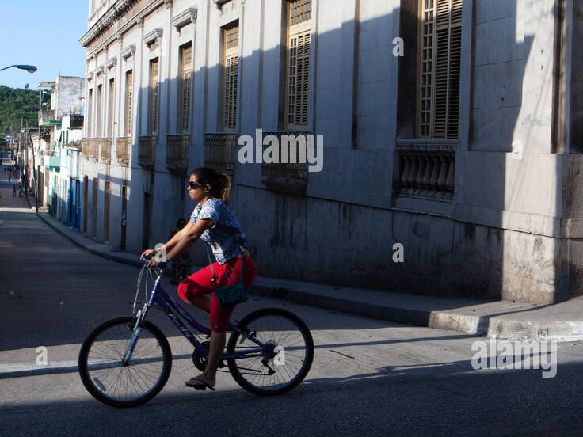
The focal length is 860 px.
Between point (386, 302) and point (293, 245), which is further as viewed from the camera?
point (293, 245)

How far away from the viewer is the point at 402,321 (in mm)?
10672

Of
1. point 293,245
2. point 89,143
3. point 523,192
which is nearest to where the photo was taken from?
point 523,192

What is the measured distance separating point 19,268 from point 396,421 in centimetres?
2036

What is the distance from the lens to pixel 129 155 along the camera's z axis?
34.3 meters

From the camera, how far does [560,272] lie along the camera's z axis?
931 cm

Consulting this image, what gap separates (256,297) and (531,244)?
7017 millimetres

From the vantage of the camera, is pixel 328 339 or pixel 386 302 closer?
pixel 328 339

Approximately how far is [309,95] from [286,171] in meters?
1.61

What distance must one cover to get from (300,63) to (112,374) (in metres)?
12.2

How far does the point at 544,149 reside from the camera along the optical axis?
959 cm

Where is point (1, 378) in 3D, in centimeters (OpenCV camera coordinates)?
(-244, 134, 729)

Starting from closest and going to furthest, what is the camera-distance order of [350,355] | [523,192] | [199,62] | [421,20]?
1. [350,355]
2. [523,192]
3. [421,20]
4. [199,62]

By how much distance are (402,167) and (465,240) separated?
7.50 ft

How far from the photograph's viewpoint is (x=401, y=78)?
42.6 feet

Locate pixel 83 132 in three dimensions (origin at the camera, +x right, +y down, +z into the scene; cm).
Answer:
(-1249, -516, 5150)

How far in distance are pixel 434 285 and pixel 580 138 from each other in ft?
10.6

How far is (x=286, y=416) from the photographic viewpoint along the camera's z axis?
19.4 feet

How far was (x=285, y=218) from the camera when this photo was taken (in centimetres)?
1767

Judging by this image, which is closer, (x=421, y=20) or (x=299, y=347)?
(x=299, y=347)

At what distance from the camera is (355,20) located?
14475mm

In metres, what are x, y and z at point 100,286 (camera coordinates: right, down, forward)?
(-3.79, 1.35, 17.09)

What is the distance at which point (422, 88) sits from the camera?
12.9 m
